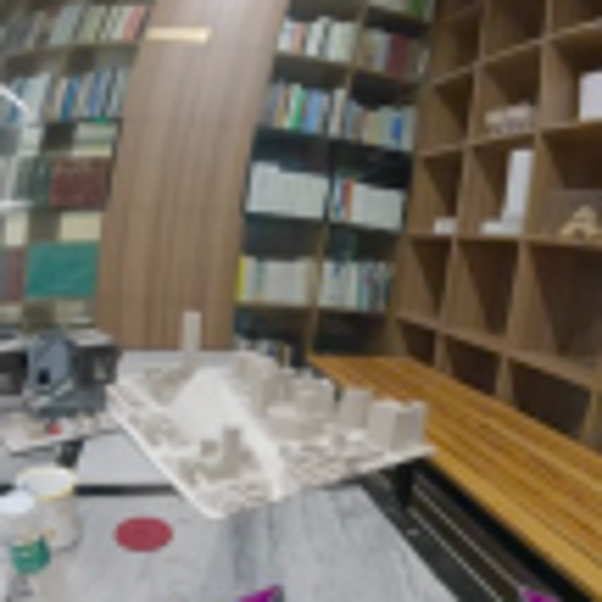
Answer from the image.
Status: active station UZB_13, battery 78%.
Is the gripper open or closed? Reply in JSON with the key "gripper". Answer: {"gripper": "open"}
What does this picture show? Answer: A white architectural-style model sits on a grey marbled table in a room lined with bookshelves, with a slatted wooden bench and empty wooden cubbies on the right.
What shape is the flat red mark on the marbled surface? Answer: Round, like an oval
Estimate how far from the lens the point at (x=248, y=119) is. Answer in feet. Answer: The camera depth at the point at (x=248, y=119) is 8.4 ft.
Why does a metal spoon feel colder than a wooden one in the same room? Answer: Metal conducts heat away from your hand faster than wood does.
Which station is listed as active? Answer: The active station is UZB_13.
